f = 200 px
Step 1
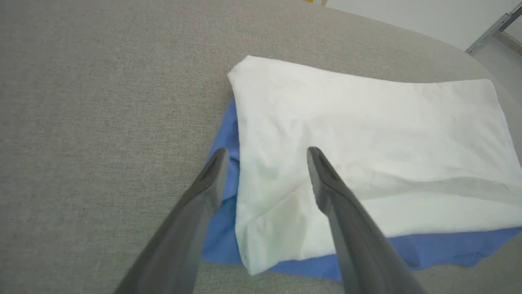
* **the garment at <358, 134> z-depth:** 19.6 cm.
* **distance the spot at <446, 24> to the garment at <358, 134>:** 144.3 cm.
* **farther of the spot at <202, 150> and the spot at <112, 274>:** The spot at <202, 150>.
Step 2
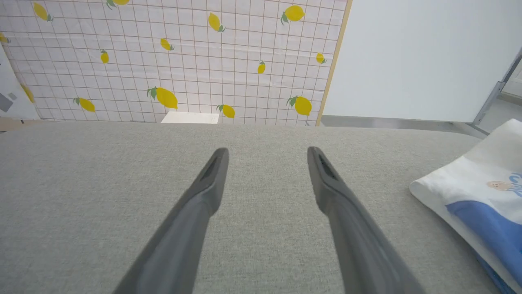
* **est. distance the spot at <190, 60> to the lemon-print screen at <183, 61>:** 2.6 cm.
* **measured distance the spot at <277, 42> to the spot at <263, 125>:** 49.7 cm.
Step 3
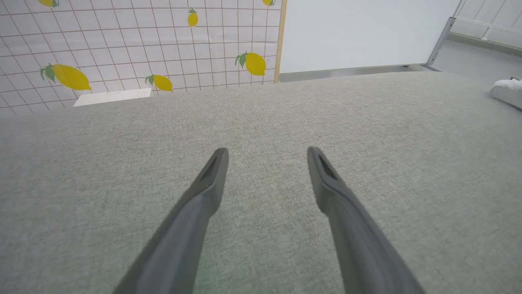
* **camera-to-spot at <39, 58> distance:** 53.1 cm.
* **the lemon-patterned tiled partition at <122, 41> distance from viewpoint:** 57.2 cm.
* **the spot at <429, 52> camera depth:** 119.5 cm.
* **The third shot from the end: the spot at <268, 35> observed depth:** 25.2 cm.
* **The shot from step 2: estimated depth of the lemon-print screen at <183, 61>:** 76.0 cm.
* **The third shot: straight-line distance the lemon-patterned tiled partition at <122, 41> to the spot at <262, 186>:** 67.7 cm.
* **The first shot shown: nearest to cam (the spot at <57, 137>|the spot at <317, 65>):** The spot at <57, 137>.
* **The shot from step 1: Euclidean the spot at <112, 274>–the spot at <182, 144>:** 9.0 cm.
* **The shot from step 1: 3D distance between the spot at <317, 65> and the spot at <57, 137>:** 25.2 cm.
